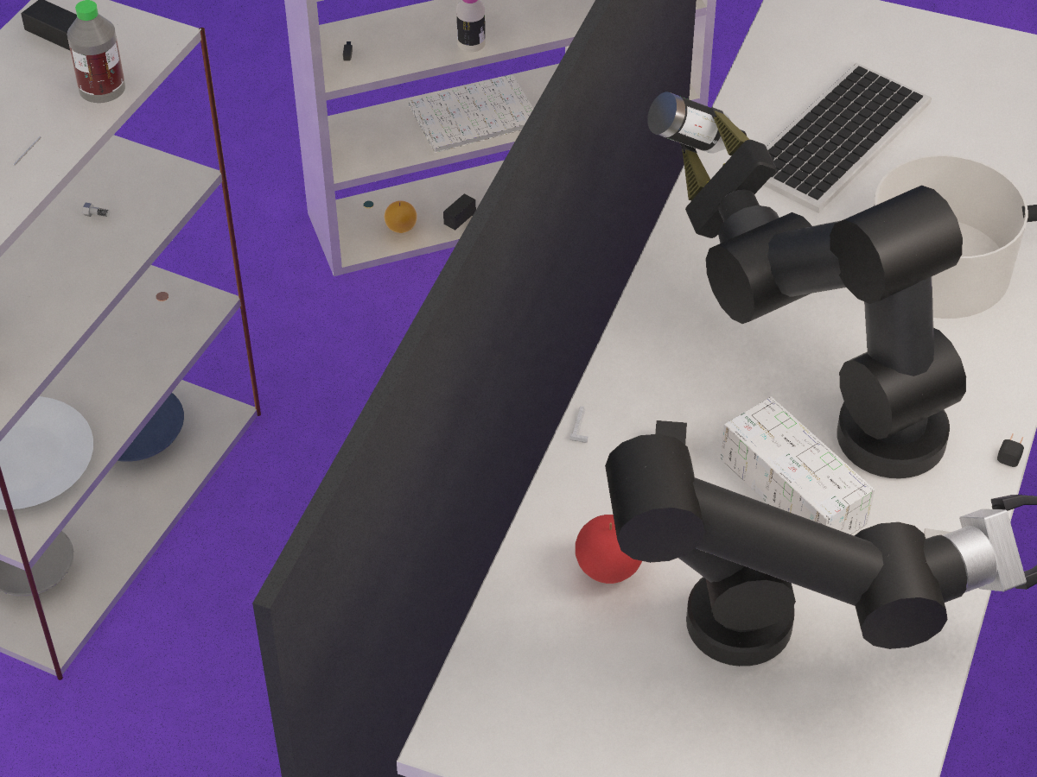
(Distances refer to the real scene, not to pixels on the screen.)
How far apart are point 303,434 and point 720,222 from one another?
1.289 meters

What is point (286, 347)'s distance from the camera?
3.891m

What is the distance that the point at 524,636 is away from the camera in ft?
7.934

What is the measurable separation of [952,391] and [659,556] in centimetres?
50.3

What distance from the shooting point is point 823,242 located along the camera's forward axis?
2.462 metres

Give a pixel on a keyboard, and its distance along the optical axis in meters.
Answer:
[841,135], 2.981 meters

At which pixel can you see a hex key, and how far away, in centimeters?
[577, 427], 262.3 centimeters

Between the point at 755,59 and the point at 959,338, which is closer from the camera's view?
the point at 959,338

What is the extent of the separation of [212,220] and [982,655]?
172.7cm

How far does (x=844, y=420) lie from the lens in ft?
8.507

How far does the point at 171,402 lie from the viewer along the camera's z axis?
147.27 inches

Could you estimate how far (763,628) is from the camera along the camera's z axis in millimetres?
2382

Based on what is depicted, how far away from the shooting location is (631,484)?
2202 millimetres

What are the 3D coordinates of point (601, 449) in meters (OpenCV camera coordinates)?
(0.104, 0.077, 2.609)

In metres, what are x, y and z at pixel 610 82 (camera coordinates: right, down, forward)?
(0.131, -0.436, 2.955)

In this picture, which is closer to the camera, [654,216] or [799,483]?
[799,483]

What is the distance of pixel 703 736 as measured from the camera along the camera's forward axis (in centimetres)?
232.6

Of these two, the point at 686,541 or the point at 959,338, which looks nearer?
the point at 686,541

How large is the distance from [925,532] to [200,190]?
1.387 m
